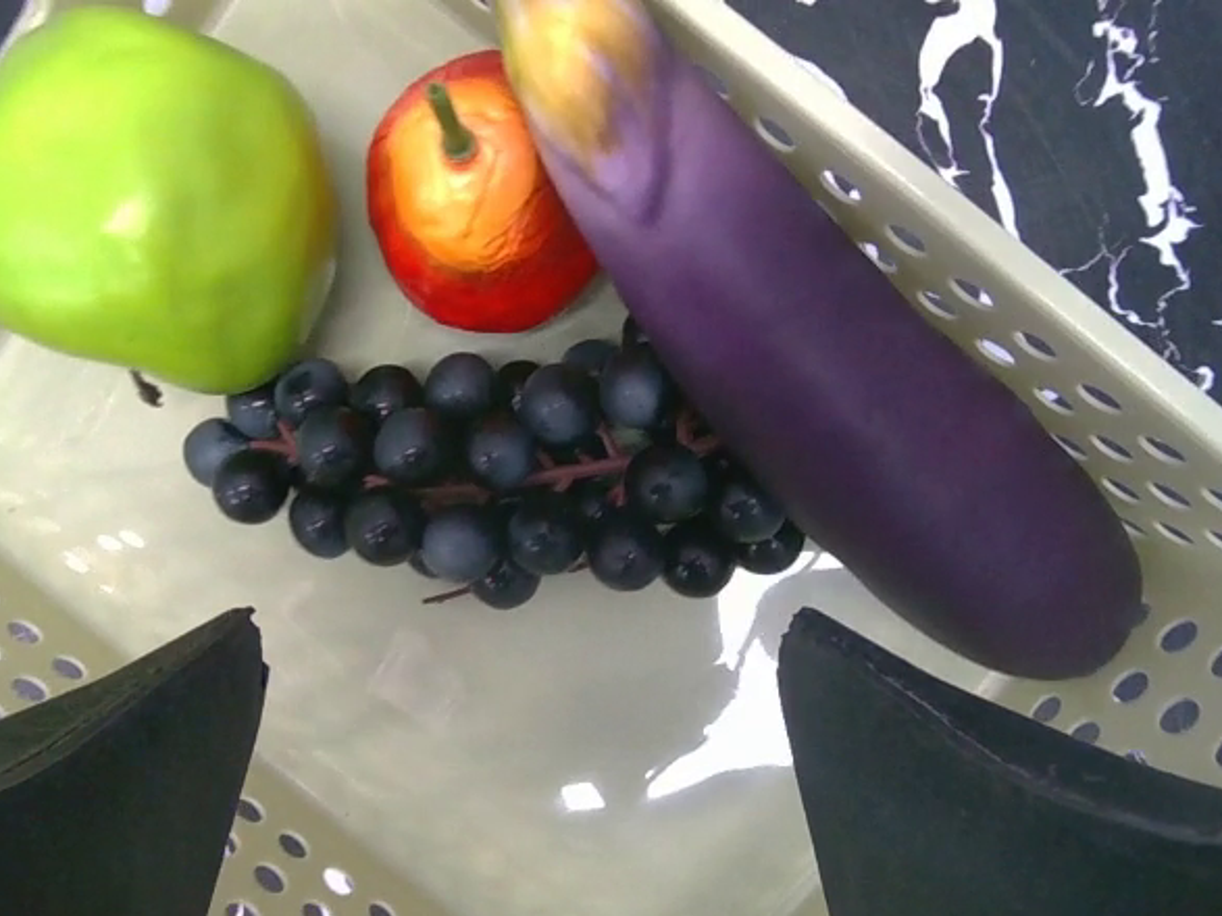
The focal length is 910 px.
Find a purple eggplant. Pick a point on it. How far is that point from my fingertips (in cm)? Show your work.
Where the fingertips would meet: at (518, 625), depth ≈ 14.9 cm
Purple eggplant: at (906, 459), depth ≈ 16.8 cm
Forward = object depth − fingertip depth = 16.8 − 14.9 = 1.9 cm
Right of the fingertips ≈ 7.2 cm
Down from the fingertips ≈ -2.8 cm
Total distance = √(forward² + right² + down²) = √(1.9² + 7.2² + (-2.8)²) = 8.0 cm
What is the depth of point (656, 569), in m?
0.205
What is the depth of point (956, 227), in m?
0.146
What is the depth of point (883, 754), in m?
0.104
